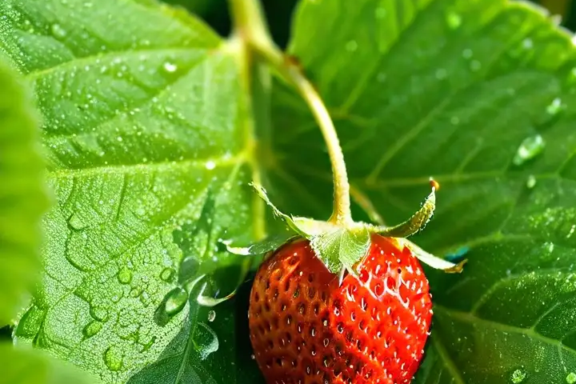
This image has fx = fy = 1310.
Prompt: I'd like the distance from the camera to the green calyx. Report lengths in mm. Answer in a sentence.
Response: The picture puts the green calyx at a depth of 178 millimeters.

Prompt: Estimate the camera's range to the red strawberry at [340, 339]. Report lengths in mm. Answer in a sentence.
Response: Judging by eye, the red strawberry at [340, 339] is 173 millimeters from the camera.

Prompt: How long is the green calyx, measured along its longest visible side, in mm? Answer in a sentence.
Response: The true length of the green calyx, not its pixel size, is 32 millimeters.

